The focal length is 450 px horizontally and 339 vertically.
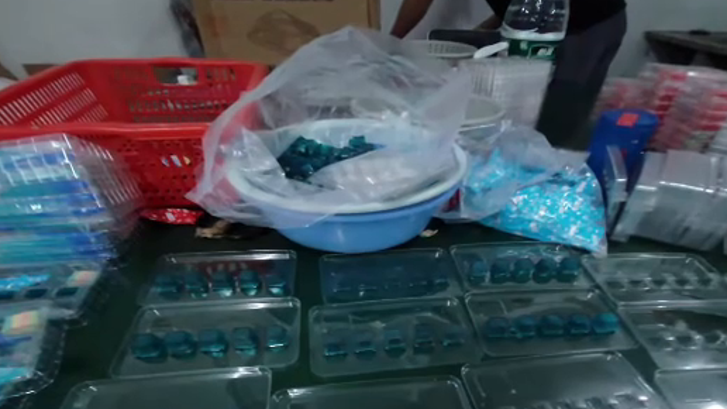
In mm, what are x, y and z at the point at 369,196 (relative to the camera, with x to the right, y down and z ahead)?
(7, -8, 432)

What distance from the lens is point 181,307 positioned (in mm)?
453

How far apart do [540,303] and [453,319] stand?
0.325 ft

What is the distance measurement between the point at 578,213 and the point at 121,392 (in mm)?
563

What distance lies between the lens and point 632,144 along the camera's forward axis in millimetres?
654

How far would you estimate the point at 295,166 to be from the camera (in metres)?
0.565

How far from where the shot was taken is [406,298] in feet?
1.489

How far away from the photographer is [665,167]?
0.569 meters

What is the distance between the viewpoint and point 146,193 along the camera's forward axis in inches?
23.64

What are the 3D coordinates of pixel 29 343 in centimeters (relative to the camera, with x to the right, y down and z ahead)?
(-26.5, 14.7, 35.8)

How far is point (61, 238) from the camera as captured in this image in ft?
1.689

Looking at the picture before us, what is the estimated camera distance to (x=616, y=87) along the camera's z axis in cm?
101.0

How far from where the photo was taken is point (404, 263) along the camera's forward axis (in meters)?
0.524

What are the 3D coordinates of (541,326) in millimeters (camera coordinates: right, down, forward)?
(173, 154, 397)
